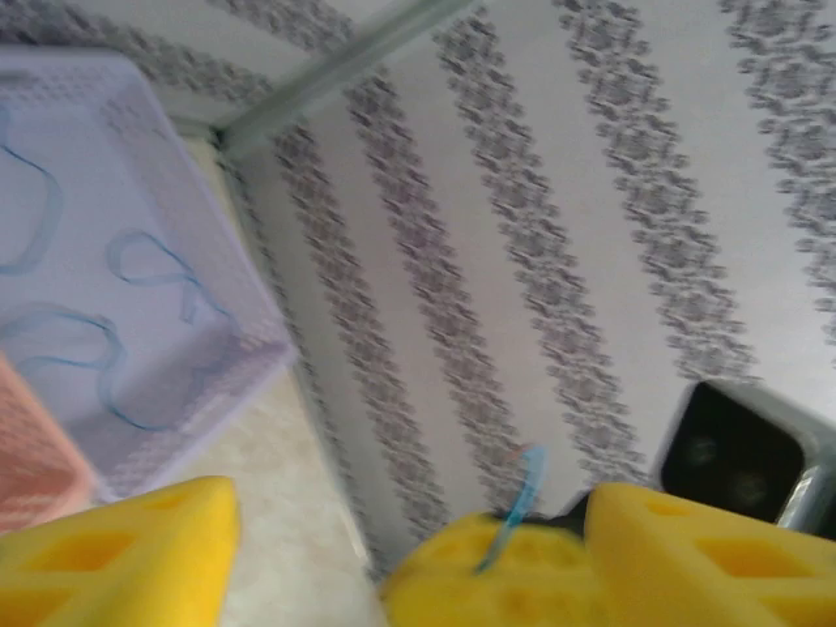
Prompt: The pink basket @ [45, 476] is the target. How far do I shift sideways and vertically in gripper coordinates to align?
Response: left: 25.9 cm, then down: 18.5 cm

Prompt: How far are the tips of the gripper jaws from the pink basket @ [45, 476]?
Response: 37.7 cm

